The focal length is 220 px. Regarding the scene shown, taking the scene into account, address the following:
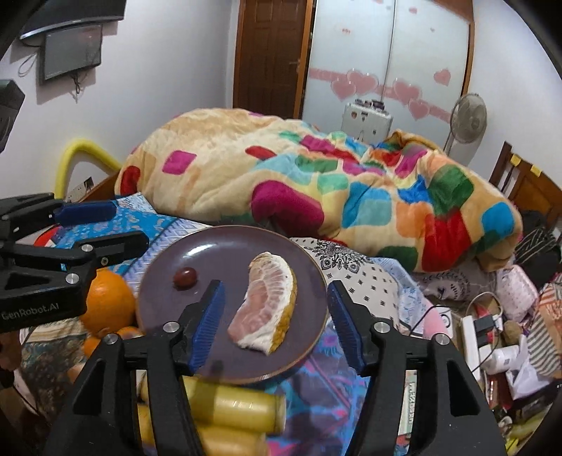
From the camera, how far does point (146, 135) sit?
1.331 meters

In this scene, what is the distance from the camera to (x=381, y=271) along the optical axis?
0.267 meters

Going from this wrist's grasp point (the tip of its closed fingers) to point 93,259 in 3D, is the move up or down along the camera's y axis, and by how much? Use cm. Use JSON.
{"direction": "up", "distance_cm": 2.3}

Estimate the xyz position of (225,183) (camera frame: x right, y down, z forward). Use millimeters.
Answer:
(-116, -116, 493)

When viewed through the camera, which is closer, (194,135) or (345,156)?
(194,135)

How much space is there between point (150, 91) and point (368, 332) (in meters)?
1.841

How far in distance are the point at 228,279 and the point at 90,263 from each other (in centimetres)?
16.2

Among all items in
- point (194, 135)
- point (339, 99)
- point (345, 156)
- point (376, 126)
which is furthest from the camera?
point (339, 99)

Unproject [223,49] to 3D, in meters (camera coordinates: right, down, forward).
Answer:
(-0.599, -2.138, 1.802)

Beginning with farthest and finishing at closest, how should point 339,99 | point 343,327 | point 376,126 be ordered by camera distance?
point 339,99
point 376,126
point 343,327

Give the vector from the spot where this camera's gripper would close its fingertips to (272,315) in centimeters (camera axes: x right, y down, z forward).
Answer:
(-0.3, 3.6, 5.0)

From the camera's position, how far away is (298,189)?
44.8cm

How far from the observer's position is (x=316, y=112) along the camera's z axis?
171.5 cm

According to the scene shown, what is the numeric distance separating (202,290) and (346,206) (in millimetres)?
367

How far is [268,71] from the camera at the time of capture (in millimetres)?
2018

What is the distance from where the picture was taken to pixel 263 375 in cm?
14.0

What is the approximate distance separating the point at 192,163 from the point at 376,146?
2.846 ft

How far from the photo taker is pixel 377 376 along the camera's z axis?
0.165 ft

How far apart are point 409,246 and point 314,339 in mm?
358

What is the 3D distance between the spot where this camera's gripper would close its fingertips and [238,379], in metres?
0.080

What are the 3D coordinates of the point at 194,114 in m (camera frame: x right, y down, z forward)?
(-0.295, -0.432, 0.674)

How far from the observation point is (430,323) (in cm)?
34.6

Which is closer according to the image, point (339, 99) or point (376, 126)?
point (376, 126)

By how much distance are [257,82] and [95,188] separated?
2329mm

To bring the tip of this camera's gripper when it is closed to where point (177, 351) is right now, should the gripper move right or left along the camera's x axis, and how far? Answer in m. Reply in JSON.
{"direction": "left", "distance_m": 0.036}

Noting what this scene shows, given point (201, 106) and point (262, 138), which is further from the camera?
point (201, 106)

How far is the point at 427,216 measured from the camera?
0.429 meters
